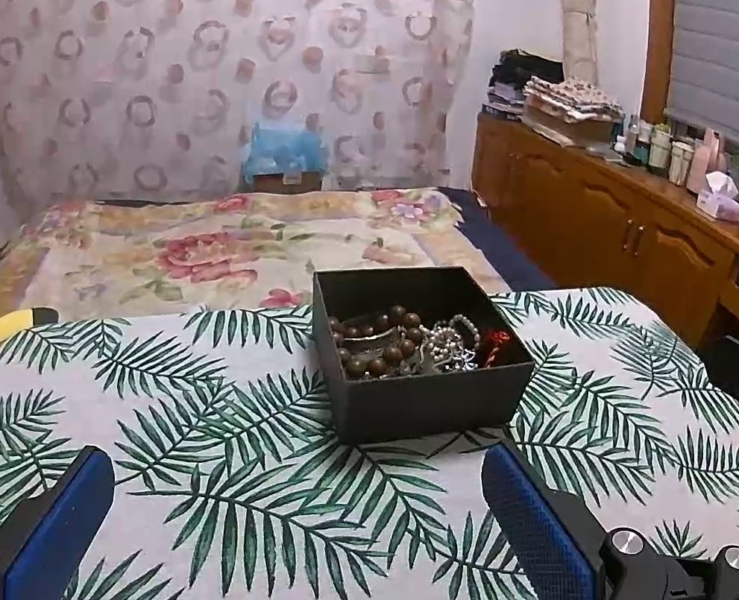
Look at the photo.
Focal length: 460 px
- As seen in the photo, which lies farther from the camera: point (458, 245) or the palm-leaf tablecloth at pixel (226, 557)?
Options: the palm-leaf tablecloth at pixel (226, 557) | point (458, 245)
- point (458, 245)
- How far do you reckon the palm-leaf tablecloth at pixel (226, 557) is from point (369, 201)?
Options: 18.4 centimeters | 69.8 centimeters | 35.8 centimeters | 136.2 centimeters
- 136.2 centimeters
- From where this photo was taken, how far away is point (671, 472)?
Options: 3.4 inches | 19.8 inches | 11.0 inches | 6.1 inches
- 11.0 inches
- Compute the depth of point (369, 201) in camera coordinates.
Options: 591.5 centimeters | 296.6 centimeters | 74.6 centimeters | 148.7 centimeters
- 148.7 centimeters
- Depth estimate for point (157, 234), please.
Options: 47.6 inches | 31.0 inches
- 47.6 inches
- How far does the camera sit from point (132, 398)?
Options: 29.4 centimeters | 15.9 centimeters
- 29.4 centimeters
